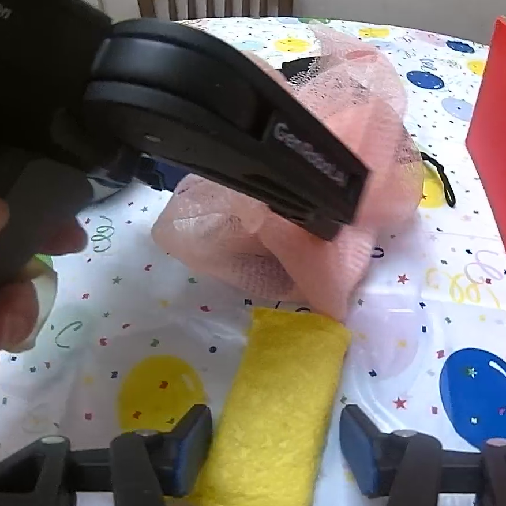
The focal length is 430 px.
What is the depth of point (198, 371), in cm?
18.2
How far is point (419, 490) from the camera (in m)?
0.071
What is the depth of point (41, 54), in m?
0.066
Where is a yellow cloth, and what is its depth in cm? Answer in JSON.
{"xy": [257, 480], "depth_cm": 13.9}
